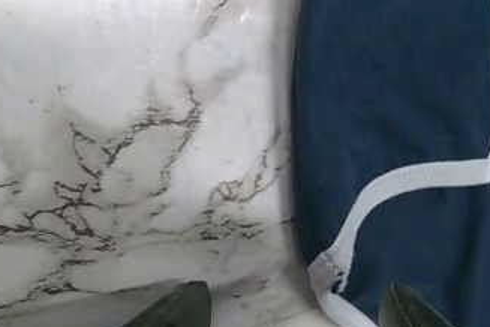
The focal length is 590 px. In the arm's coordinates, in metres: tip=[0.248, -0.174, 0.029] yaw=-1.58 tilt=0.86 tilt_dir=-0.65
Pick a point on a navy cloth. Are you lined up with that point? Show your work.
Navy cloth: pixel (396, 89)
Where the gripper would land if it went straight down: (257, 279)
Offset right in the image ≈ 0.046 m
Offset up in the image ≈ 0.052 m
Image right, in the arm's axes = (cos(yaw), sin(yaw)) = (cos(-1.58), sin(-1.58)) = (-0.009, -1.000)
Image up, in the arm's axes = (-sin(yaw), cos(yaw)) = (1.000, -0.009)
Move = offset right * image right + offset up * image up = 0.046 * (-0.009, -1.000) + 0.052 * (1.000, -0.009) = (0.052, -0.046) m
Goal = tip + move = (0.248, -0.174) + (0.052, -0.046) = (0.300, -0.220) m
Length of the move = sqrt(0.052^2 + (-0.046)^2) = 0.069 m
Lined up (within 0.02 m)? 0.069 >= 0.02, so no
